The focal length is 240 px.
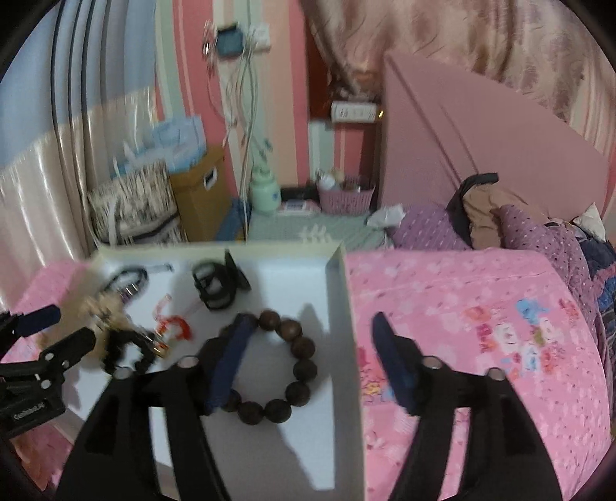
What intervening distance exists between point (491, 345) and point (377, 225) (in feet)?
2.00

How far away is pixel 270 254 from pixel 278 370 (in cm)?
11.4

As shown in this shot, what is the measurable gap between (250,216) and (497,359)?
0.86 metres

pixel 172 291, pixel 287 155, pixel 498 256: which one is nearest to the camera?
pixel 172 291

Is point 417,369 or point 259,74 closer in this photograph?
point 417,369

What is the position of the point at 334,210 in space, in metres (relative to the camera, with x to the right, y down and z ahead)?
(0.089, -0.149, 0.811)

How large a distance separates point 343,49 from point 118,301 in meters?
0.80

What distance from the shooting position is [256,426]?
141mm

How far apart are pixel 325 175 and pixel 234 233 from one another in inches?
14.72

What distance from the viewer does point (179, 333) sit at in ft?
0.64

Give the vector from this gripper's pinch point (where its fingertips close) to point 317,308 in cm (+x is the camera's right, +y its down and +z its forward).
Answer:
(0.7, 1.5, 8.7)

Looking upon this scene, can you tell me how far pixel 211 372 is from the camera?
6.9cm

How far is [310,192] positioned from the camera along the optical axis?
2.859 feet

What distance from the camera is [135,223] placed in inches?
18.14

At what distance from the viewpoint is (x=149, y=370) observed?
164 millimetres

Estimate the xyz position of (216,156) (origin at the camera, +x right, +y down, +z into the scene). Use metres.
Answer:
(-0.313, -0.327, 0.714)

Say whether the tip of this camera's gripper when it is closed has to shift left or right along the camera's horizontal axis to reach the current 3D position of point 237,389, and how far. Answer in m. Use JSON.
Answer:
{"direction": "left", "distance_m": 0.058}

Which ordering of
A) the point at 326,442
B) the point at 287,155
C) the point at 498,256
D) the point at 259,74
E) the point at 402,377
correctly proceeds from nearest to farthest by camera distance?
the point at 402,377
the point at 326,442
the point at 498,256
the point at 259,74
the point at 287,155

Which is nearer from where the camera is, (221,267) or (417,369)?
(417,369)

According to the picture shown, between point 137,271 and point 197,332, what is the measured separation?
5.17 inches

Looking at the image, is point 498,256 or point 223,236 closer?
point 498,256

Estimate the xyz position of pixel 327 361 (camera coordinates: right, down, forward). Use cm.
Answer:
(1.5, 8.8, 18.0)

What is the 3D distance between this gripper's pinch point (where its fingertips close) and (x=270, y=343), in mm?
82

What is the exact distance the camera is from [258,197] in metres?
0.81

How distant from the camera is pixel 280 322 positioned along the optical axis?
0.19 m

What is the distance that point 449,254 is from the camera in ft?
0.86

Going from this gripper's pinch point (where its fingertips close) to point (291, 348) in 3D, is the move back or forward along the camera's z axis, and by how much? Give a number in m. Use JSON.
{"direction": "forward", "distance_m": 0.048}
